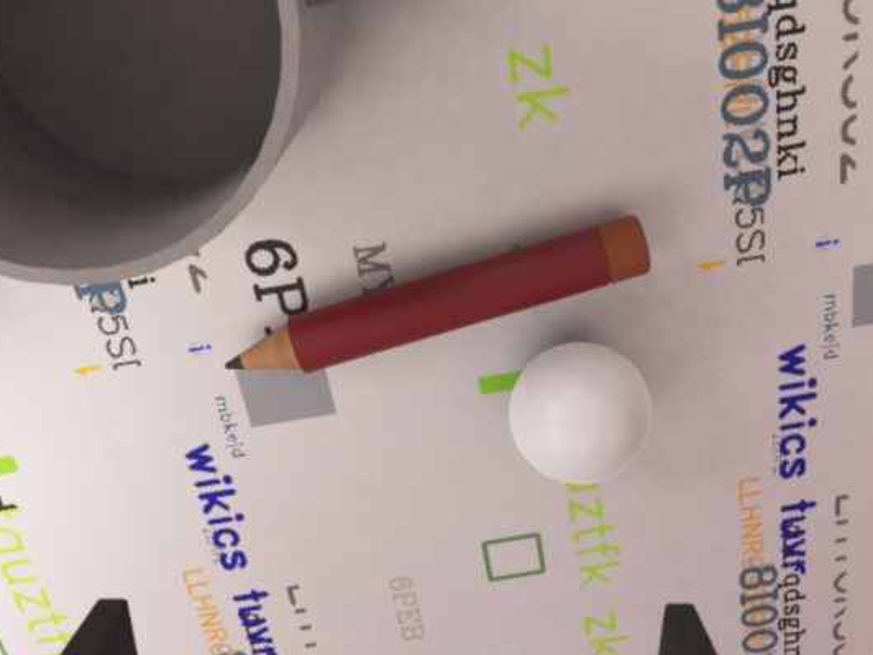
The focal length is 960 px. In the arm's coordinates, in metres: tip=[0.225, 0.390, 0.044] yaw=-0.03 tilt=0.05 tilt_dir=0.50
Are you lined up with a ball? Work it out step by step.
Ball: at (580, 412)
Where the gripper would land: (408, 357)
Gap right in the picture ≈ 0.045 m
Gap up in the picture ≈ -0.001 m
Picture right, in the arm's axes = (cos(yaw), sin(yaw)) = (cos(-0.03), sin(-0.03)) = (1.000, -0.030)
Picture up, in the arm's axes = (-sin(yaw), cos(yaw)) = (0.030, 1.000)
Move = gap right × picture right + gap up × picture up = 0.045 × (1.000, -0.030) + (-0.001) × (0.030, 1.000) = (0.045, -0.002) m
Goal = tip + move = (0.225, 0.390) + (0.045, -0.002) = (0.270, 0.388) m
Distance to move = √(0.045² + (-0.002)²) = 0.045 m
Lined up (within 0.02 m)? 0.045 ≥ 0.02, so no
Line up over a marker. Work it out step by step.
Marker: at (453, 299)
Where the gripper would land: (408, 357)
Gap right in the picture ≈ 0.012 m
Gap up in the picture ≈ 0.022 m
Picture right, in the arm's axes = (cos(yaw), sin(yaw)) = (cos(-0.03), sin(-0.03)) = (1.000, -0.030)
Picture up, in the arm's axes = (-sin(yaw), cos(yaw)) = (0.030, 1.000)
Move = gap right × picture right + gap up × picture up = 0.012 × (1.000, -0.030) + 0.022 × (0.030, 1.000) = (0.013, 0.022) m
Goal = tip + move = (0.225, 0.390) + (0.013, 0.022) = (0.238, 0.412) m
Distance to move = √(0.013² + 0.022²) = 0.026 m
Lined up before moving (within 0.02 m)? 0.026 ≥ 0.02, so no
